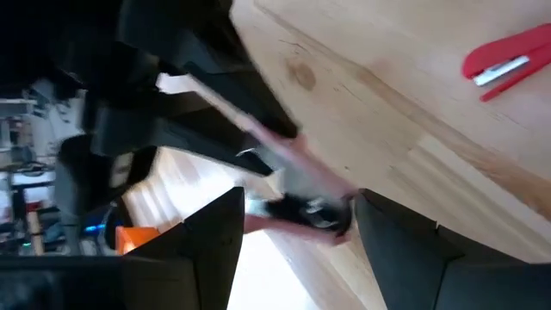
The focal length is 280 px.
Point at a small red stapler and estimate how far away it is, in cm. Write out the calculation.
Pixel: (519, 52)
Opposite edges: (501, 39), (524, 77)
Size in pixels = sqrt((524 - 501)**2 + (77 - 39)**2) = 44 px
Real size ~ 2.2 cm
Distance = focal length * real size / size in pixels = 280 * 2.2 / 44 = 14.0 cm
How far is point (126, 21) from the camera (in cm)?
10.0
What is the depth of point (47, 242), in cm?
292.0
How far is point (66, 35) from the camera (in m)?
0.114
